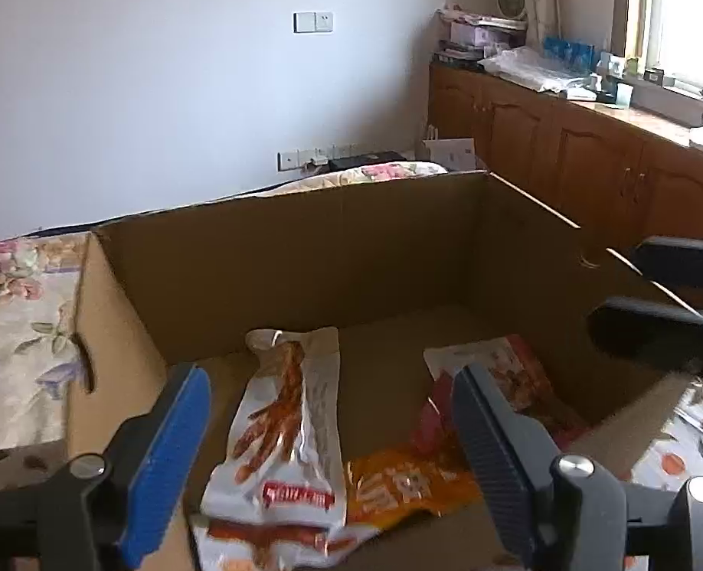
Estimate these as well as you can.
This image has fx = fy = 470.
<question>Can you measure the surface at (477, 255) to the surface at (528, 167) in centimetres? Just the number.</question>
<answer>146</answer>
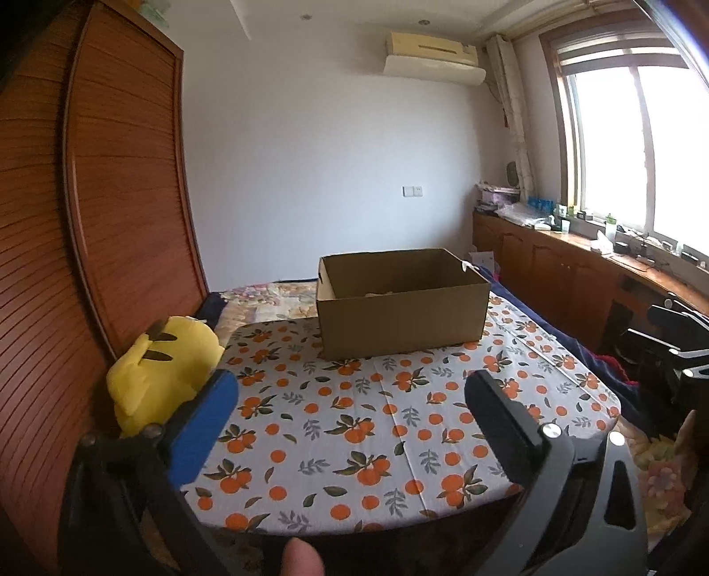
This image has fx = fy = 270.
<question>Can you measure the surface at (566, 183) to the surface at (184, 223) in centimetres? Just the number.</question>
<answer>241</answer>
